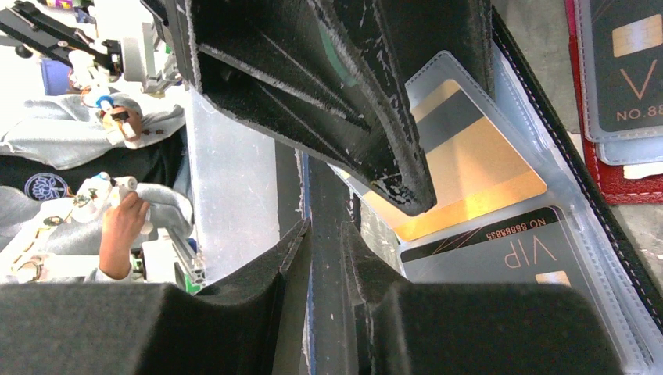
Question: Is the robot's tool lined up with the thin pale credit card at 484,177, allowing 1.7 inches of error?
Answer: no

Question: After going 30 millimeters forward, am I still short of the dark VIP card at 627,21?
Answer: no

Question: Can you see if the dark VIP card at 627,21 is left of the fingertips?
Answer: no

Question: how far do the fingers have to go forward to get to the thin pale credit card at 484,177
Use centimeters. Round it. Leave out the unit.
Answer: 1

